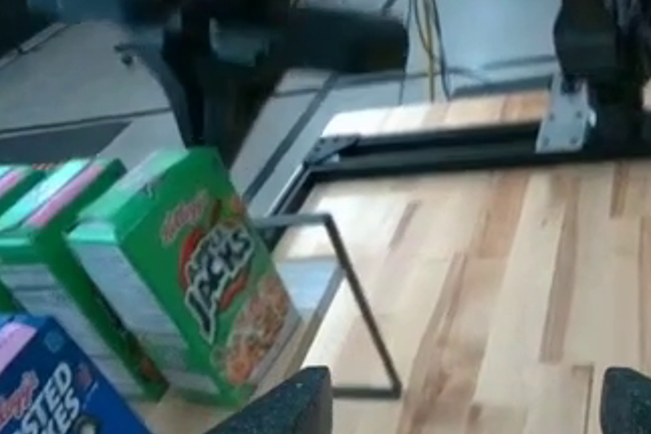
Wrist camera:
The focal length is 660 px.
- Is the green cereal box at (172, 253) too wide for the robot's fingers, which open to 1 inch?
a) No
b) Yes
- b)
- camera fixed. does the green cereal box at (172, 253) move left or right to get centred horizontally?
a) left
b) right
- b)
